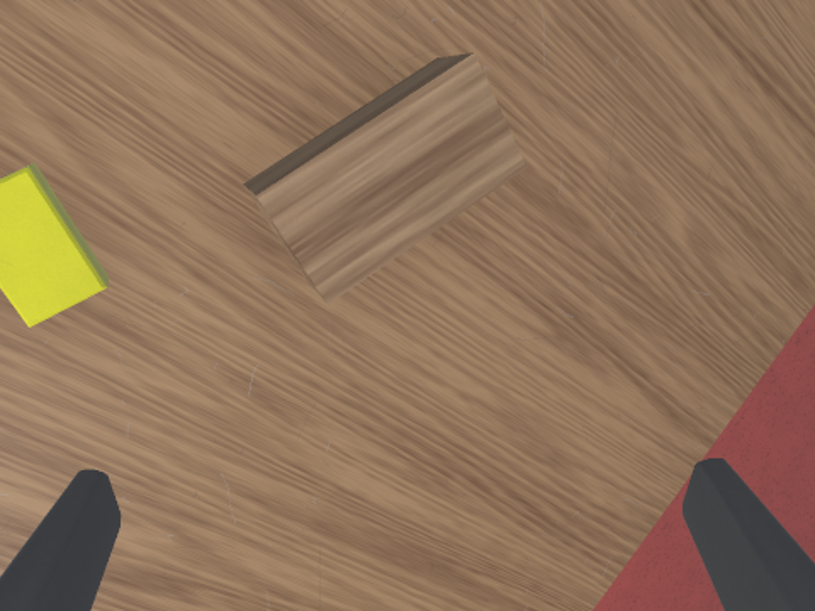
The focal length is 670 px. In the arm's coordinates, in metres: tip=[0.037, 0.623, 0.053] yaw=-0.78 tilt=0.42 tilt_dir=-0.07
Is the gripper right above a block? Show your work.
Block: at (387, 173)
Going straight down, the gripper lands at: (263, 281)
Gap right in the picture ≈ 0.040 m
Gap up in the picture ≈ 0.042 m
Picture right, in the arm's axes = (cos(yaw), sin(yaw)) = (cos(-0.78), sin(-0.78)) = (0.711, -0.703)
Picture up, in the arm's axes = (-sin(yaw), cos(yaw)) = (0.703, 0.711)
Move = gap right · picture right + gap up · picture up = 0.040 · (0.711, -0.703) + 0.042 · (0.703, 0.711) = (0.058, 0.002) m
New position = tip + move = (0.037, 0.623) + (0.058, 0.002) = (0.095, 0.625) m
Length of the move = √(0.058² + 0.002²) = 0.058 m
Lined up (within 0.02 m)? 0.058 ≥ 0.02, so no
